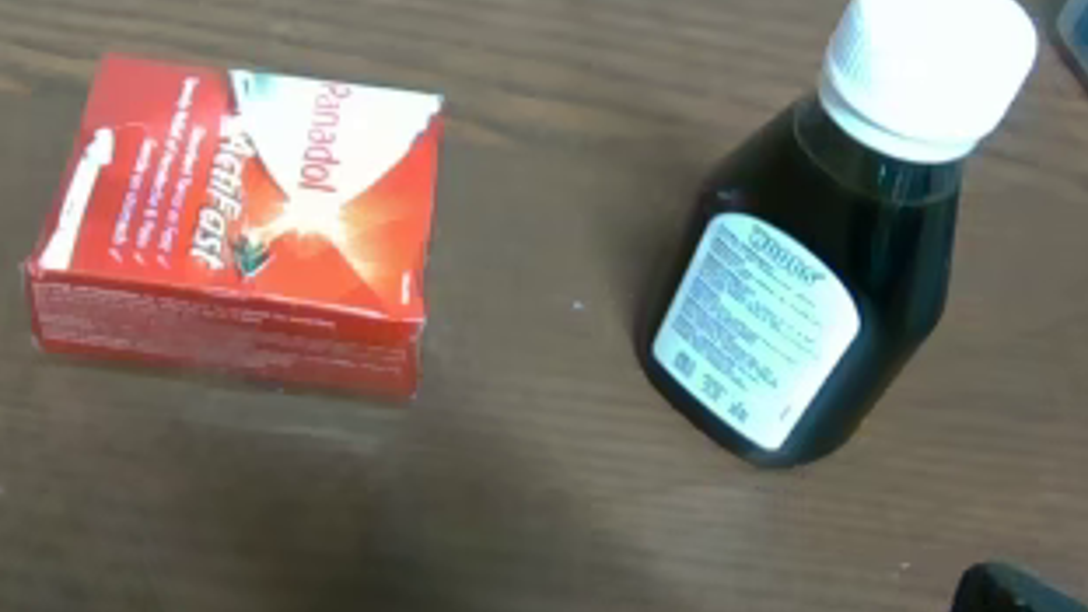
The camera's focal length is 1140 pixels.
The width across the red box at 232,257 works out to 7.9 centimetres.
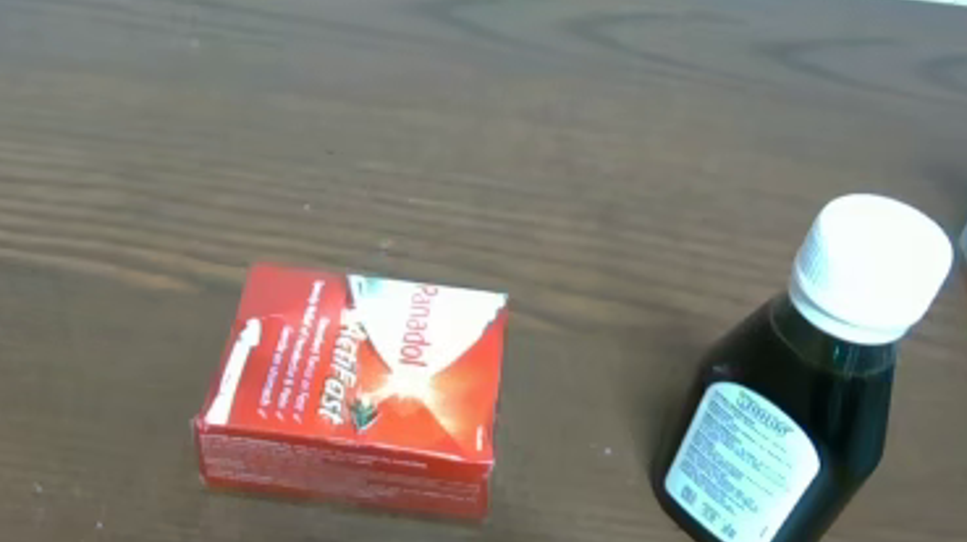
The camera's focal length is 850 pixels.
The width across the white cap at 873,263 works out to 3.0 centimetres.
